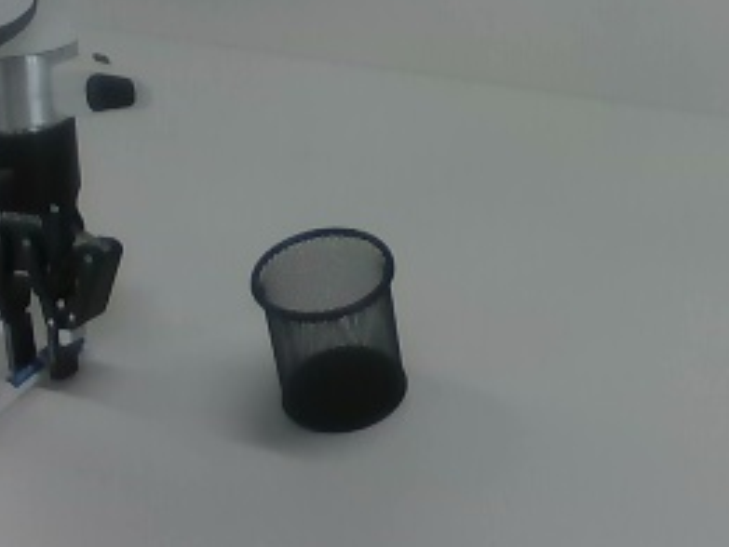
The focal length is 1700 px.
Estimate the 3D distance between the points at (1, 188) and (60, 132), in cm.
5.2
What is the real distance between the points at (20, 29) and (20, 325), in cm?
22.2
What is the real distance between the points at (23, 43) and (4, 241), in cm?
14.5
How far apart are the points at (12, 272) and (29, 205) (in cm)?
6.8
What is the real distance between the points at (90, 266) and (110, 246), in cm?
1.9
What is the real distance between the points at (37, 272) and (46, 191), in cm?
5.8
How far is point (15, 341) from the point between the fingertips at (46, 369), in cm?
2.8
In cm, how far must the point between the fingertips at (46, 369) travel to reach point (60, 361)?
2.8
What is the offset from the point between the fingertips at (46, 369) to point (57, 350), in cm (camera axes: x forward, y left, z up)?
-2.6, -1.3, 1.6
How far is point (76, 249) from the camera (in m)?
1.104
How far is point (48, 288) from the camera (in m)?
1.112
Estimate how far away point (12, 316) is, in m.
1.148
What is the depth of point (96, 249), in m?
1.090
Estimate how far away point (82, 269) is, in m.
1.096
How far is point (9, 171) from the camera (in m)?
1.076
